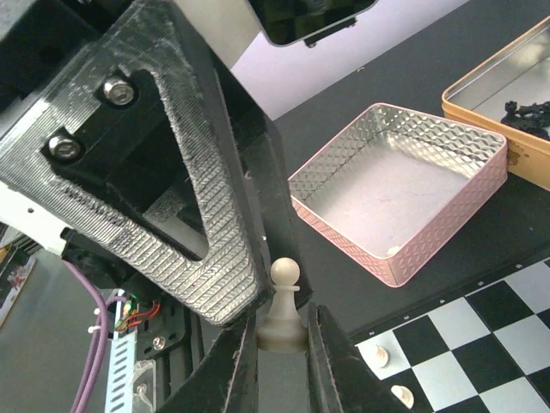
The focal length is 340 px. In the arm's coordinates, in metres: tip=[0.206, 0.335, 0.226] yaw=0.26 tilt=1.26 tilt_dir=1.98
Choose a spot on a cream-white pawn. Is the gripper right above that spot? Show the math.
Cream-white pawn: at (400, 391)
Going straight down, the gripper lands at: (281, 324)
Error right in the image ≈ 0.031 m
Error up in the image ≈ -0.028 m
Image right, in the arm's axes = (cos(yaw), sin(yaw)) = (cos(0.26), sin(0.26)) = (0.966, 0.257)
Image up, in the arm's axes = (-sin(yaw), cos(yaw)) = (-0.257, 0.966)
Move = error right · image right + error up · image up = 0.031 · (0.966, 0.257) + (-0.028) · (-0.257, 0.966) = (0.037, -0.019) m
New position = tip + move = (0.206, 0.335) + (0.037, -0.019) = (0.243, 0.316) m
Distance to move = √(0.037² + (-0.019)²) = 0.042 m
Lined up (within 0.02 m)? 0.042 ≥ 0.02, so no
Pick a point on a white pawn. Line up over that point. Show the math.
White pawn: at (281, 331)
Going straight down, the gripper lands at: (281, 324)
Error right in the image ≈ 0.004 m
Error up in the image ≈ -0.006 m
Image right, in the arm's axes = (cos(yaw), sin(yaw)) = (cos(0.26), sin(0.26)) = (0.966, 0.257)
Image up, in the arm's axes = (-sin(yaw), cos(yaw)) = (-0.257, 0.966)
Move = error right · image right + error up · image up = 0.004 · (0.966, 0.257) + (-0.006) · (-0.257, 0.966) = (0.005, -0.005) m
New position = tip + move = (0.206, 0.335) + (0.005, -0.005) = (0.211, 0.330) m
Distance to move = √(0.005² + (-0.005)²) = 0.007 m
Already lined up (within 0.02 m)? 0.007 < 0.02, so yes
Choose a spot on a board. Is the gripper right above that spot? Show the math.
Board: at (468, 353)
Going straight down, the gripper lands at: (281, 324)
Error right in the image ≈ 0.059 m
Error up in the image ≈ 0.052 m (measured in the arm's xy plane; from this camera angle, the point appears below the landing spot)
Image right, in the arm's axes = (cos(yaw), sin(yaw)) = (cos(0.26), sin(0.26)) = (0.966, 0.257)
Image up, in the arm's axes = (-sin(yaw), cos(yaw)) = (-0.257, 0.966)
Move = error right · image right + error up · image up = 0.059 · (0.966, 0.257) + 0.052 · (-0.257, 0.966) = (0.044, 0.065) m
New position = tip + move = (0.206, 0.335) + (0.044, 0.065) = (0.250, 0.400) m
Distance to move = √(0.044² + 0.065²) = 0.078 m
Lined up (within 0.02 m)? 0.078 ≥ 0.02, so no
